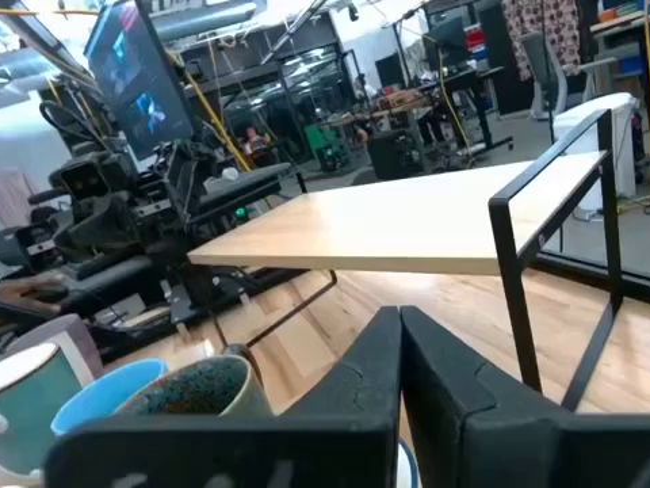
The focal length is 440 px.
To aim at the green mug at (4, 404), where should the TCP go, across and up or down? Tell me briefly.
32.7 cm left and 21.1 cm down to line up with the green mug at (4, 404).

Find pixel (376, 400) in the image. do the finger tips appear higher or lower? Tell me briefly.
The finger tips are higher in the image.

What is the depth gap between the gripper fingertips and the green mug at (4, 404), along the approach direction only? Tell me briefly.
21.6 cm or so.

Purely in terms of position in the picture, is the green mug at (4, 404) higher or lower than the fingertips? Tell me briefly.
In the picture, the green mug at (4, 404) appears lower than the fingertips.

